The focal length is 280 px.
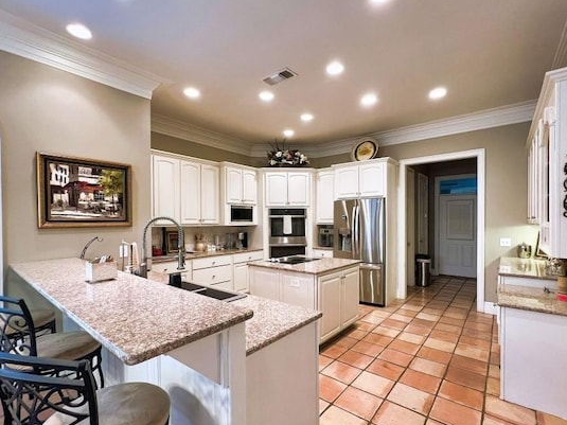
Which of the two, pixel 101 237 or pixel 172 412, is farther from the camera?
pixel 101 237

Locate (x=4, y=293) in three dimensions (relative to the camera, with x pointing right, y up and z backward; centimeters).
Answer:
(-221, -65, -222)

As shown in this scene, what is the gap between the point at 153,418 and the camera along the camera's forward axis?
102 cm

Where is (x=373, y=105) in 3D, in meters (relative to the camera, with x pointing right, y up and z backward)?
(1.24, 1.45, -3.85)

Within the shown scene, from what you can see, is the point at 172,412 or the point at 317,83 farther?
the point at 317,83

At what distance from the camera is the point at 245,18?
7.29 ft

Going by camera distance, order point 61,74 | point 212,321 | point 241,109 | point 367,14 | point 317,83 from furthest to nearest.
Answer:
point 241,109, point 317,83, point 61,74, point 367,14, point 212,321

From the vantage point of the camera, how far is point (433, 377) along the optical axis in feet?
7.85

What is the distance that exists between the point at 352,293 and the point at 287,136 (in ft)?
10.5

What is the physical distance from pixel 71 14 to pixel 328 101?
2.66 metres

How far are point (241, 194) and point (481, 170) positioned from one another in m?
3.87

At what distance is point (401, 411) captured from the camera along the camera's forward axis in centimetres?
198

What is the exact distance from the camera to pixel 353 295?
3.49 m

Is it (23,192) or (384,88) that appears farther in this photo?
(384,88)

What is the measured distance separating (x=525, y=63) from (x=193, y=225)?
454 cm

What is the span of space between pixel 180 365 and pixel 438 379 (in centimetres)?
230

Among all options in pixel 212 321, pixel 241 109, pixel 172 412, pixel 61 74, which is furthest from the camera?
pixel 241 109

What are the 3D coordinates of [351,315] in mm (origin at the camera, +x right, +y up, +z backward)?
(862, -1308, -3443)

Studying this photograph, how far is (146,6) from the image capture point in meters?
2.12

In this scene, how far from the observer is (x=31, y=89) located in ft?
8.02

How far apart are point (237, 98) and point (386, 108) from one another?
80.9 inches

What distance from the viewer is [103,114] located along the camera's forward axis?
284 centimetres

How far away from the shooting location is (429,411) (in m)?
1.97
